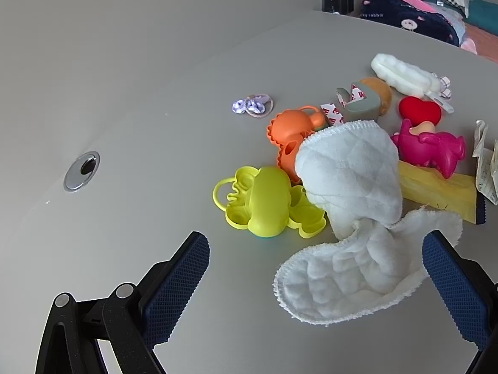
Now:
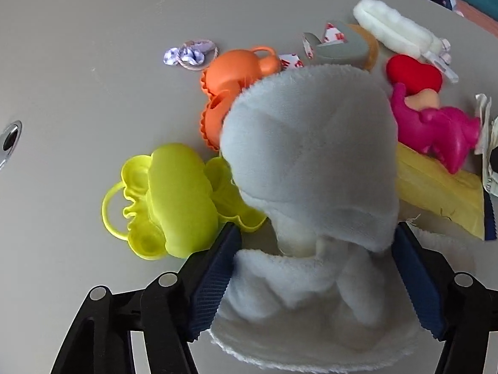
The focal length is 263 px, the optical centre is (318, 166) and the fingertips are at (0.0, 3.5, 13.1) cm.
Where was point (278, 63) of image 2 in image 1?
[323, 116]
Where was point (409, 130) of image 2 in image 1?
[413, 151]
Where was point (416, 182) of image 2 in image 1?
[417, 188]
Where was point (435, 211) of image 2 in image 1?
[433, 206]
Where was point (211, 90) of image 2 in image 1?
[278, 141]
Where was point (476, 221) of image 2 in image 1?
[467, 210]
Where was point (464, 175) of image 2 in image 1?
[459, 178]
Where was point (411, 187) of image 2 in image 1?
[414, 192]
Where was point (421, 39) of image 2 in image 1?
[423, 83]
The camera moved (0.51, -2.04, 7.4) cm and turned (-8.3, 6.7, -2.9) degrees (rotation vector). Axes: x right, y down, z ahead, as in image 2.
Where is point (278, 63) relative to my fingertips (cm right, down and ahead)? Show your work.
Match in image 1: (323, 116)
Lens distortion: too large to triangulate
Depth by eye ≈ 15.6 cm
Right of the camera ≈ -2.5 cm
Down from the camera ≈ -6.5 cm
Offset = (right, down, depth) - fingertips = (-2.5, -6.5, 15.6) - (0.0, 3.5, 13.1) = (-2.5, -10.0, 2.5) cm
If I closed now, would that point be between the fingertips? no
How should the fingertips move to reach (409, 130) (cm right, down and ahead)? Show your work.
Match in image 1: (413, 151)
Lens distortion: too large to triangulate
Depth by eye ≈ 14.4 cm
Right of the camera ≈ 5.2 cm
Down from the camera ≈ -2.1 cm
Offset = (right, down, depth) - fingertips = (5.2, -2.1, 14.4) - (0.0, 3.5, 13.1) = (5.2, -5.6, 1.3) cm
If I closed now, would that point be between the fingertips? no
